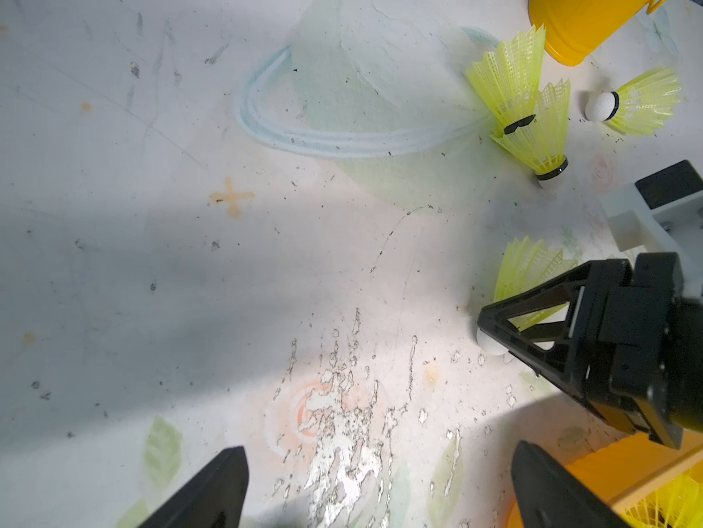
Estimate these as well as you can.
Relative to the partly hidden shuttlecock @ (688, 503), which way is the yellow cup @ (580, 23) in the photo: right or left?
Left

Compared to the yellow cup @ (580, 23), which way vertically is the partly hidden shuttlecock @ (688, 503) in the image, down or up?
Down

